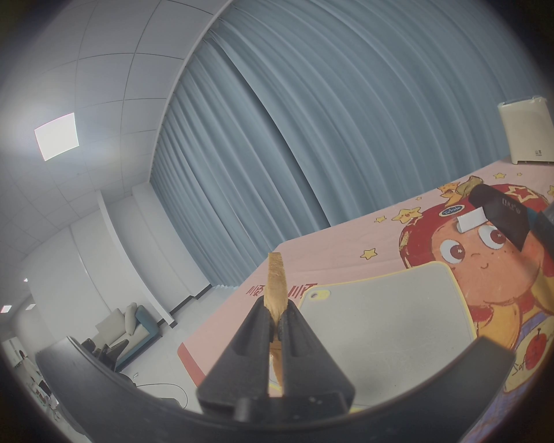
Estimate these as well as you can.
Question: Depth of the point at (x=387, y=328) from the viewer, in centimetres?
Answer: 13.0

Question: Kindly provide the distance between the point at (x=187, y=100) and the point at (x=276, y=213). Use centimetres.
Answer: 165.6

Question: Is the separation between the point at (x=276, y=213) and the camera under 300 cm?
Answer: Yes

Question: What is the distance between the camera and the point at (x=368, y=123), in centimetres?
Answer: 67.6

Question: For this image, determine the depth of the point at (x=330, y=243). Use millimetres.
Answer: 434

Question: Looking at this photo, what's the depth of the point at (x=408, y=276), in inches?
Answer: 6.8

